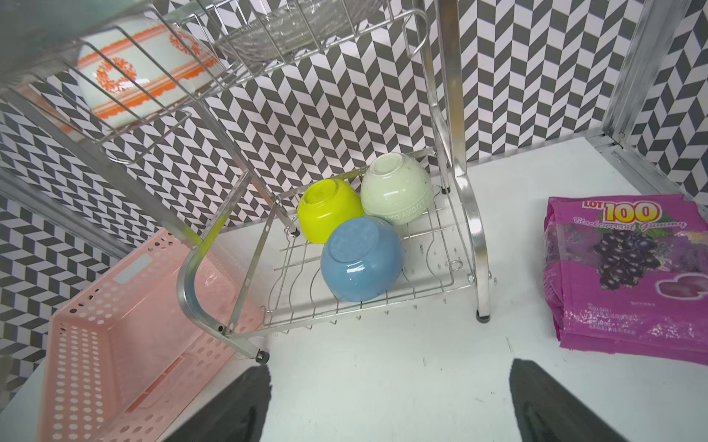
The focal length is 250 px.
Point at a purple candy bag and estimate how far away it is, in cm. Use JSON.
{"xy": [625, 273], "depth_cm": 23.0}
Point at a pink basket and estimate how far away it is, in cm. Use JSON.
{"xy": [131, 362], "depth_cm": 41.6}
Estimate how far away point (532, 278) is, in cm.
30.2
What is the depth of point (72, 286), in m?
0.62
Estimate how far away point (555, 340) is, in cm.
25.8
